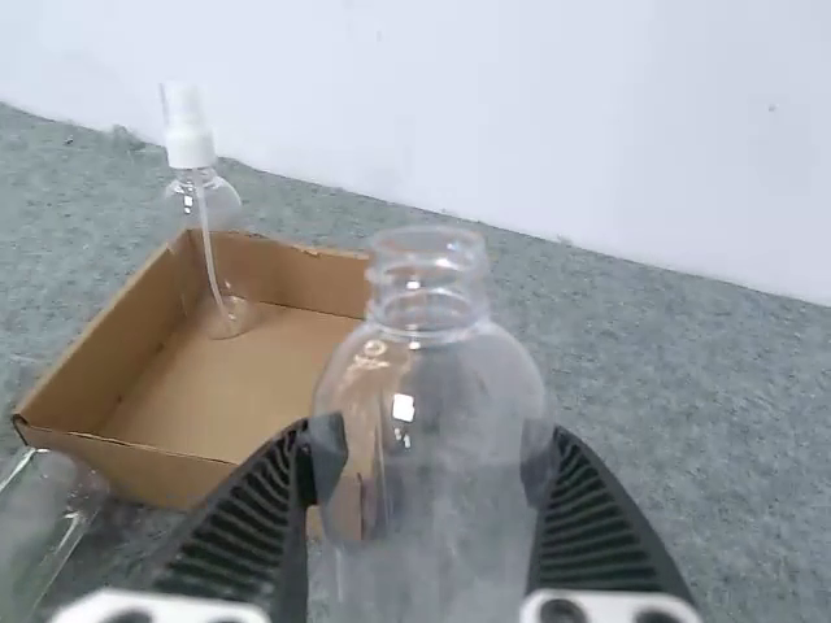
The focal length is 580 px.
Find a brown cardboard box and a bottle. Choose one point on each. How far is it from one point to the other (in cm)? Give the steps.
Brown cardboard box: at (162, 405), depth: about 32.2 cm
Bottle: at (209, 204), depth: about 32.1 cm
Gap across the image: about 11.3 cm
Depth gap = 32.2 - 32.1 = 0.1 cm
Total distance = sqrt(gap across the image^2 + depth gap^2) = sqrt(11.3^2 + 0.1^2) = 11.3 cm
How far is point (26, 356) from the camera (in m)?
0.341
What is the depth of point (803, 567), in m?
0.283
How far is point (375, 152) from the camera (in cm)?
49.0
